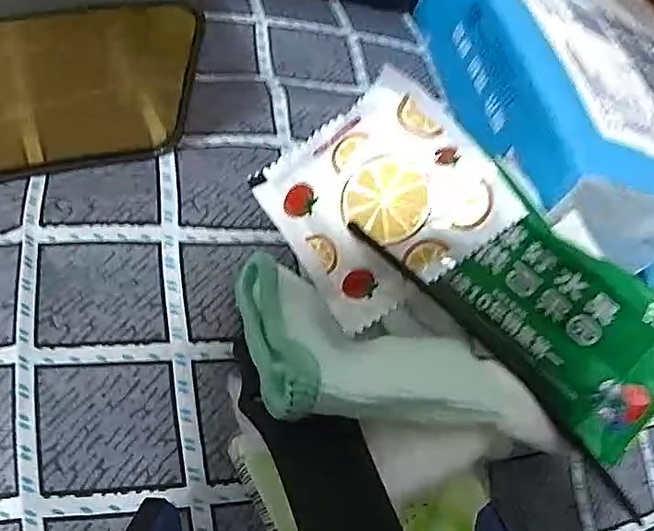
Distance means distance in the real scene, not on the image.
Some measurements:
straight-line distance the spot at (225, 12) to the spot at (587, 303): 19.1 cm
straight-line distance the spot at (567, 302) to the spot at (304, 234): 8.2 cm
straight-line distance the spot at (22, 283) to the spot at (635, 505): 22.0 cm
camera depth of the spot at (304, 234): 17.5 cm
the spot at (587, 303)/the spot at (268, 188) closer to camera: The spot at (587, 303)
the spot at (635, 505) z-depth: 17.6 cm
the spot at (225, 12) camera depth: 23.5 cm
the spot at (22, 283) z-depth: 14.3 cm
